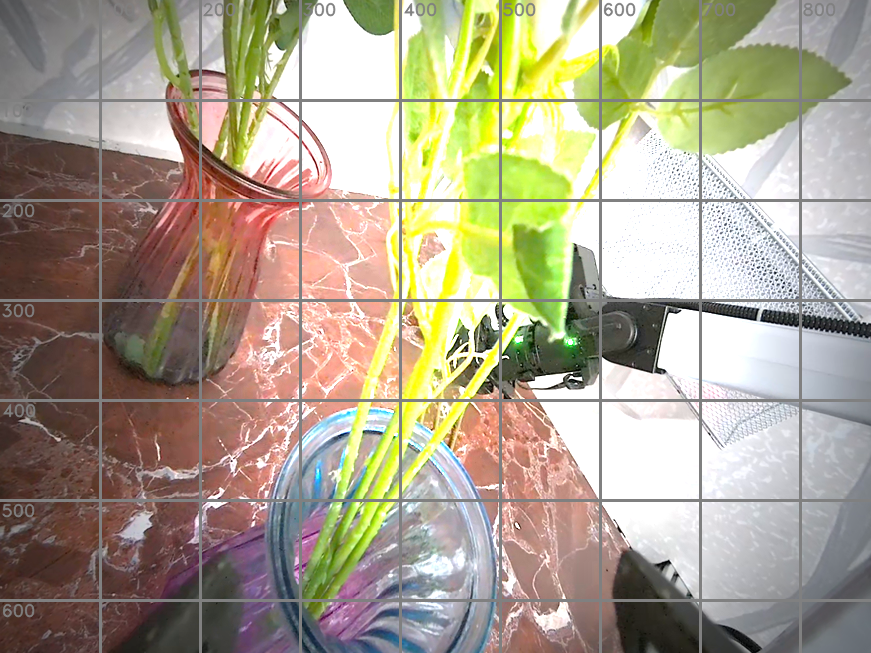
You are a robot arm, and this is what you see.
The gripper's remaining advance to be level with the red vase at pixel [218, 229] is 217 mm.
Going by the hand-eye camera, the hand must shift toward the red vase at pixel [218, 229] up.
